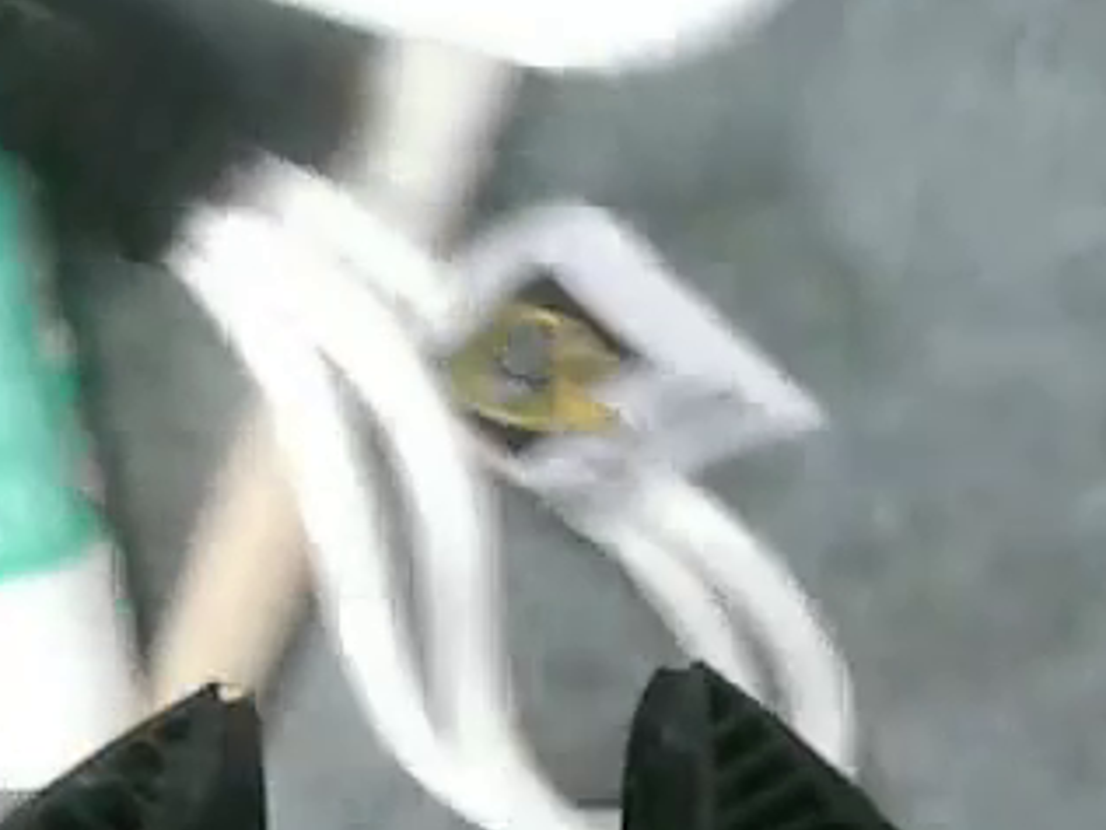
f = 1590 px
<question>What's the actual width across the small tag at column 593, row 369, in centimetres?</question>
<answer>2.9</answer>
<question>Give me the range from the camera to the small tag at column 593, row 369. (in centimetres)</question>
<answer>13.7</answer>
